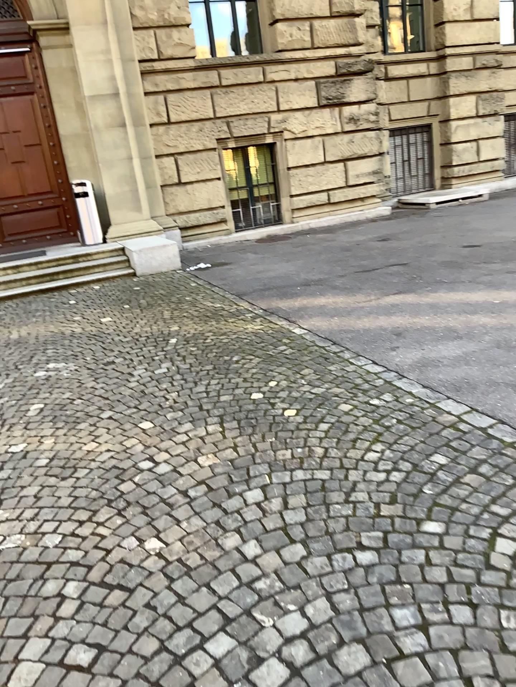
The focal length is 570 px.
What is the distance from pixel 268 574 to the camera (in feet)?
6.92

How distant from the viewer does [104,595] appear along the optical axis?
2104 millimetres

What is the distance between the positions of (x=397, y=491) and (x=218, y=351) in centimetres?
229

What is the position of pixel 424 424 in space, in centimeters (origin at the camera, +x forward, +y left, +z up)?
(303, -89, -47)

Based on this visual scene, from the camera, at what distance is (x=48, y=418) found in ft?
12.2

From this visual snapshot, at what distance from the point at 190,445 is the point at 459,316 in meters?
2.61

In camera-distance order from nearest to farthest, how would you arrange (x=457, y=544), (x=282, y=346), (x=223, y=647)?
(x=223, y=647) → (x=457, y=544) → (x=282, y=346)

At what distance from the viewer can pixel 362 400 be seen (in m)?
3.39

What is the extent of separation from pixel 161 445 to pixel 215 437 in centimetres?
30

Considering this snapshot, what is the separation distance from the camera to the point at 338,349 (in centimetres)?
425

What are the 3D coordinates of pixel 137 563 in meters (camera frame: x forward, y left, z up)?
(2.25, 0.47, -0.90)

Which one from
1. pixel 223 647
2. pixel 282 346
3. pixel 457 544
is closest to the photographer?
pixel 223 647

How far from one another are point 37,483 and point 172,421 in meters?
0.82

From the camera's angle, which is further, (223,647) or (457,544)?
(457,544)

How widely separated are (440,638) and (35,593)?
1470 millimetres

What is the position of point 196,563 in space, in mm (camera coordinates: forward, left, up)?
(2215, 235, -884)

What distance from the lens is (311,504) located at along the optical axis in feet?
8.11

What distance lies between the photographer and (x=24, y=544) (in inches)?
97.0

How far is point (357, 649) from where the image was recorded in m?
1.75

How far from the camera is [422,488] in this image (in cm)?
247

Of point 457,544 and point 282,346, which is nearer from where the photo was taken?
point 457,544

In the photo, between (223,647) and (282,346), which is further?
(282,346)

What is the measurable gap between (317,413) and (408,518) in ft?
3.48
